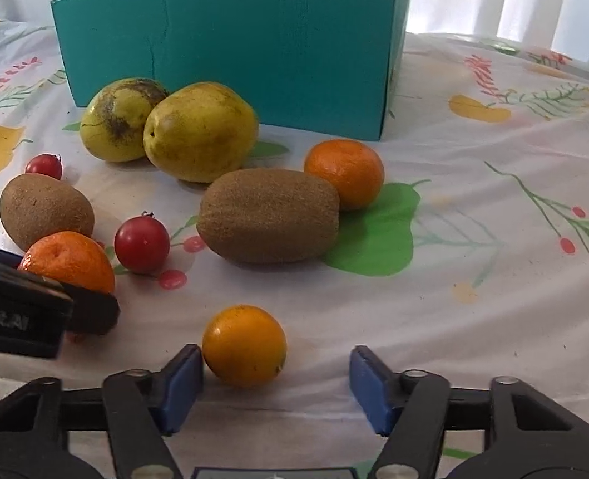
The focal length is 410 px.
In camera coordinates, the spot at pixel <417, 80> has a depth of 0.377 m.
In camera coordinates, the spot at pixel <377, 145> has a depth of 0.286 m.
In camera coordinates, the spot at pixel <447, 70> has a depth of 0.403 m.
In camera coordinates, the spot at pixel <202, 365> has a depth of 0.127 m.
